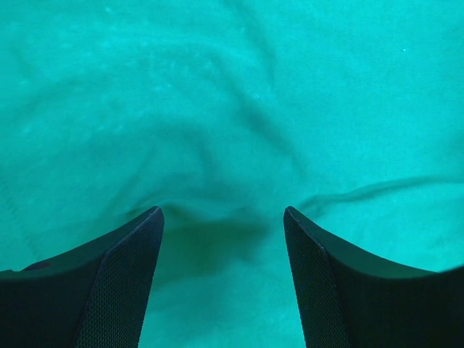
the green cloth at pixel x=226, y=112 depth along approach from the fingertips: 5.2 cm
